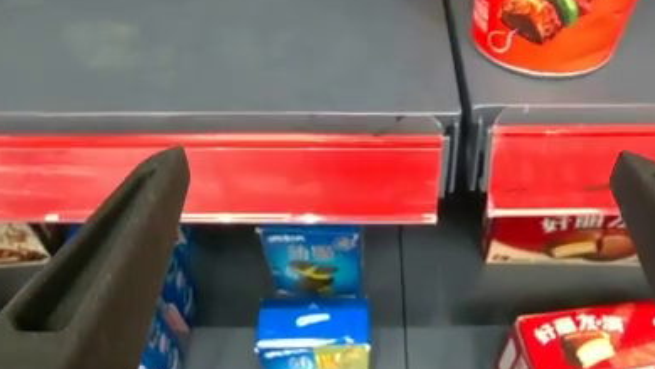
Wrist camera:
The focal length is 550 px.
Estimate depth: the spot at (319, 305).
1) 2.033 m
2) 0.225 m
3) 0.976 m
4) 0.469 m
4
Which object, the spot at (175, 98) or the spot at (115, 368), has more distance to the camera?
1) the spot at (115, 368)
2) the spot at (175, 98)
2
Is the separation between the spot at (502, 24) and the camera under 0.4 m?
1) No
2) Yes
2
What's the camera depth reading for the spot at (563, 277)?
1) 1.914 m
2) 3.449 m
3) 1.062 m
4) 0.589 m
4
